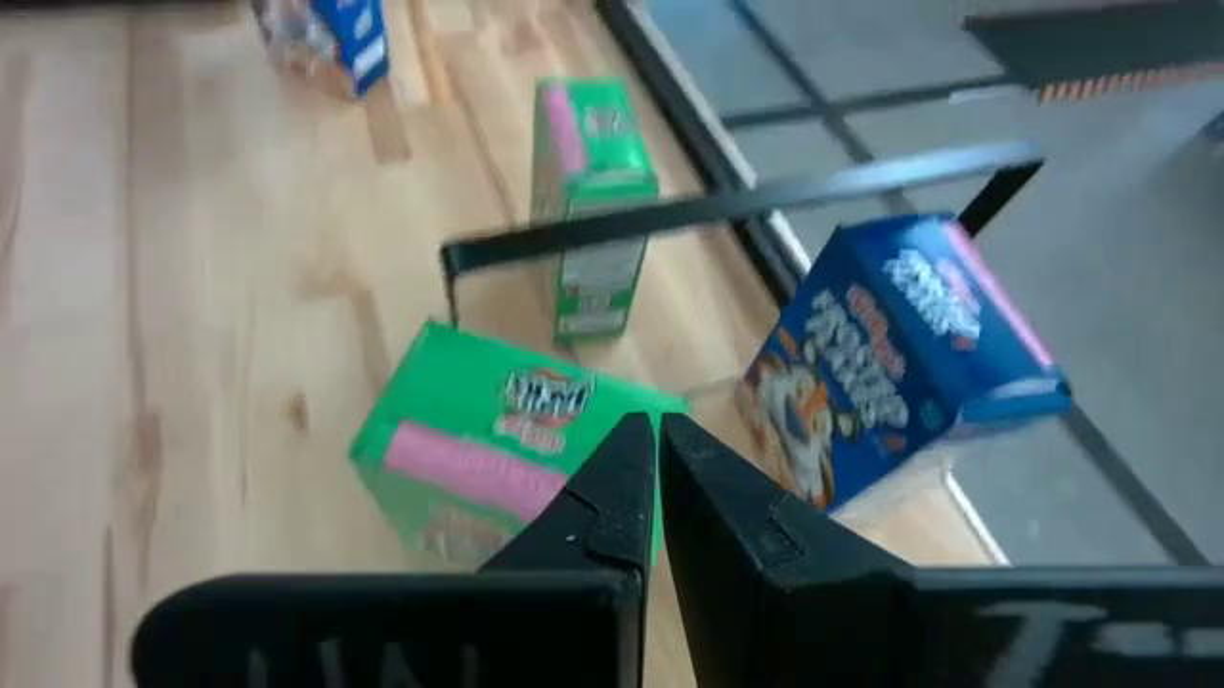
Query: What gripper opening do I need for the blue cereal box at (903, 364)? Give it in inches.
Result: Roughly 2.8 inches
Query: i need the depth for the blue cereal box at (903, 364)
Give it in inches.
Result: Roughly 7.2 inches
